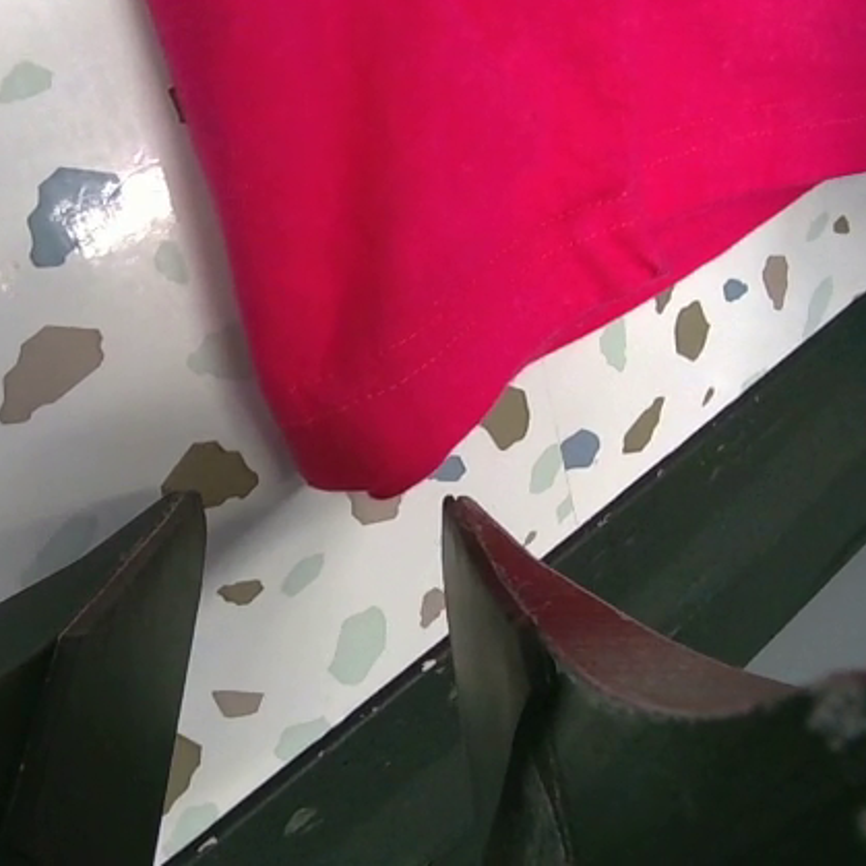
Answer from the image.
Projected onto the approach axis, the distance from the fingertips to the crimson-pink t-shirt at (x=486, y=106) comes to 0.06m.
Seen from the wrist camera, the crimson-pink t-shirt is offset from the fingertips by 0.03m right.
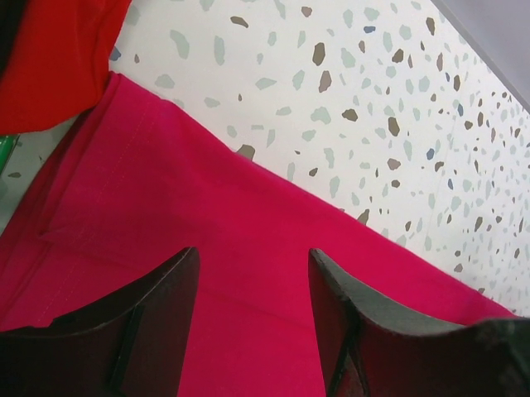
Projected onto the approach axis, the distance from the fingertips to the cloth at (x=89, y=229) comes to 0.03m.
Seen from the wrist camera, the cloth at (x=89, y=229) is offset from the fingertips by 0.09m left.
